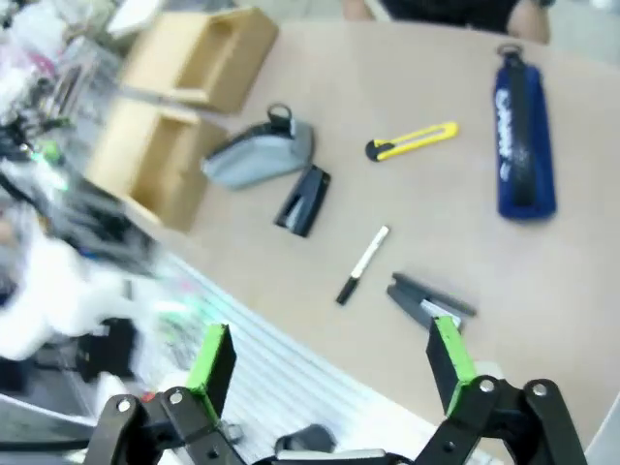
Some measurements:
I'd like to know the distance between the point at 38,61 and the point at 341,368. Answer in centimetres.
about 366.0 cm
Looking at this photo, what's the depth of the point at 341,368, in centimetres?
about 51.1 cm
Which sits closer to the camera, the point at 38,61 or the point at 446,296, in this frame?
the point at 446,296
closer to camera: the point at 152,91 or the point at 443,54?
the point at 443,54
From the camera, how far is the point at 229,82, in centimetres?
about 69.2 cm
Depth estimate for the point at 132,80, please. Answer in centimetres.
about 80.5 cm
